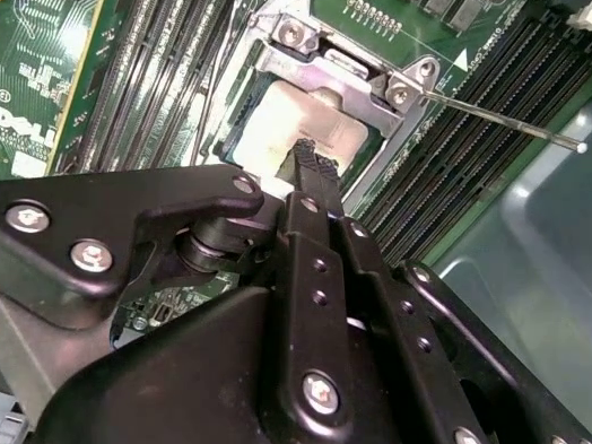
The actual distance between the cpu at <301, 124> and pixel <494, 107> is close to 2.9 inches.
As the crow flies, pixel <53, 365> to pixel <198, 109> is 5.0 inches.
As the crow flies, pixel <46, 315> to pixel <168, 70> is 4.7 inches.
Of pixel <43, 241> and the cpu at <301, 124>, the one with the larger depth is the cpu at <301, 124>.
Pixel <198, 109> sits 6.7 inches from the camera.
In camera coordinates, pixel <46, 315> has a depth of 2.6 inches.
